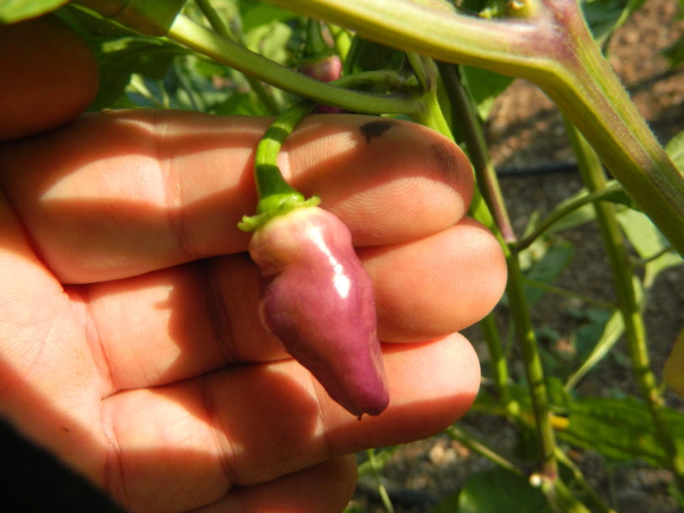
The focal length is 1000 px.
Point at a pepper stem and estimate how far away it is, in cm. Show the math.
Position in the image: (271, 173)
Endpoints: (256, 228), (295, 102)
Span in pixels = sqrt((295 - 256)^2 + (228 - 102)^2) = 132 px
Actual span: about 2.1 cm
Distance from the camera = focal length * actual span / span in pixels = 1000 * 2.1 / 132 = 15.9 cm
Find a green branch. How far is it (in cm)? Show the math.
Position in the image: (285, 75)
Endpoints: (169, 32), (417, 110)
Span in pixels = sqrt((417 - 169)^2 + (110 - 32)^2) = 260 px
Actual span: about 4.0 cm
Distance from the camera = focal length * actual span / span in pixels = 1000 * 4.0 / 260 = 15.4 cm
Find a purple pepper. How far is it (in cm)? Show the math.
Position in the image: (322, 306)
Endpoints: (283, 215), (369, 414)
Span in pixels = sqrt((369 - 283)^2 + (414 - 215)^2) = 217 px
Actual span: about 3.3 cm
Distance from the camera = focal length * actual span / span in pixels = 1000 * 3.3 / 217 = 15.2 cm
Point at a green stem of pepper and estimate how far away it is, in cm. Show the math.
Position in the image: (511, 291)
Endpoints: (454, 82), (552, 487)
Span in pixels = sqrt((552 - 454)^2 + (487 - 82)^2) = 417 px
Actual span: about 8.4 cm
Distance from the camera = focal length * actual span / span in pixels = 1000 * 8.4 / 417 = 20.1 cm
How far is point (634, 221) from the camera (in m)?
0.26
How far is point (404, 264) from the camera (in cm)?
17.8
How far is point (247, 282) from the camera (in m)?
0.20
